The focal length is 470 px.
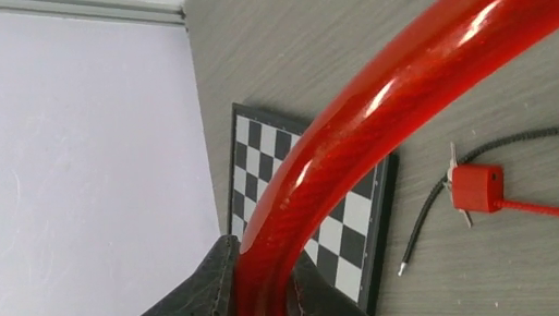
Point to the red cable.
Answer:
(417, 79)

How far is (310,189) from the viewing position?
0.292 ft

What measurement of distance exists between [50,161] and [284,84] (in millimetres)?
431

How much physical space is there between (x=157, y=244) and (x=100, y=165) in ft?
0.550

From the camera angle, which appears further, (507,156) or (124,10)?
(124,10)

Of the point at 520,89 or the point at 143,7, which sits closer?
the point at 520,89

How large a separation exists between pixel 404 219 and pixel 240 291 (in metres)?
0.340

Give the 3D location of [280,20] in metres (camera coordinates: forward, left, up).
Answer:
(0.590, -0.001, 0.167)

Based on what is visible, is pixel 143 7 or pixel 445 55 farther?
pixel 143 7

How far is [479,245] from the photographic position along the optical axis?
360 millimetres

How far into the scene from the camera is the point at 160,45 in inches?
36.14

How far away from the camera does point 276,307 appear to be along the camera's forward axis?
0.108 meters

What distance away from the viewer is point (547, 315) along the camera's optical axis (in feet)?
1.031

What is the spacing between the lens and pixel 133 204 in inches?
32.04

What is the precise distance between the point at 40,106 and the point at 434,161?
0.657 metres

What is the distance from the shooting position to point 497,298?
0.347m

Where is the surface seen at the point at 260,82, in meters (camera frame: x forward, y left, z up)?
(0.640, 0.025, 0.100)

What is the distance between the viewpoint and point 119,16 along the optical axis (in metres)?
0.879
